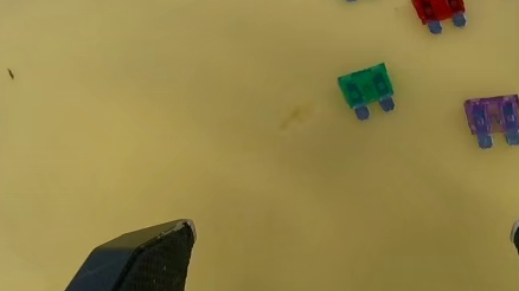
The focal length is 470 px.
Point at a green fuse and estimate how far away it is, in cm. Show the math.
Position in the image: (366, 86)
Edges: (346, 100), (391, 85)
Span in the image = √((391 - 346)² + (100 - 85)²) = 47 px
Real span ≈ 1.8 cm
Distance = focal length × real span / span in the image = 470 × 1.8 / 47 = 18.0 cm
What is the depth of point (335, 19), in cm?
19.3
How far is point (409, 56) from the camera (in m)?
0.183
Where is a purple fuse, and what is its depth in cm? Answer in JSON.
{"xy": [489, 114], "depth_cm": 16.8}
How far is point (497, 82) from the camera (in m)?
0.174
